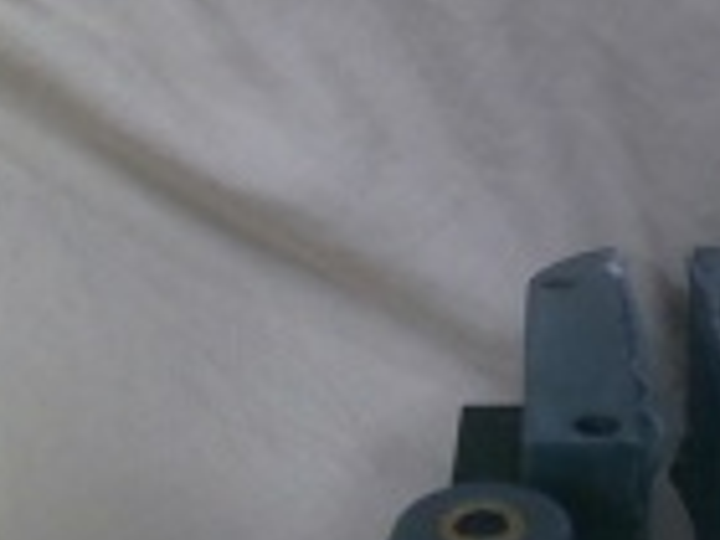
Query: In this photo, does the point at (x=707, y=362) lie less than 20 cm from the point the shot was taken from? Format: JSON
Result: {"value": true}
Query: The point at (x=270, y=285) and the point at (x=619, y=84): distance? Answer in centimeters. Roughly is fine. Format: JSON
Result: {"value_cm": 4}
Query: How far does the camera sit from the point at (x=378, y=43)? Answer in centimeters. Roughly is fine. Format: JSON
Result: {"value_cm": 13}
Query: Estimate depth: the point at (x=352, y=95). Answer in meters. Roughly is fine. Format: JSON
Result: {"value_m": 0.12}
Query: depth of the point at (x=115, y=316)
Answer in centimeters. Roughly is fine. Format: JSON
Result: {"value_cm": 12}
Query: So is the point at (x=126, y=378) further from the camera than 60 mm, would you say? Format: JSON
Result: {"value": true}
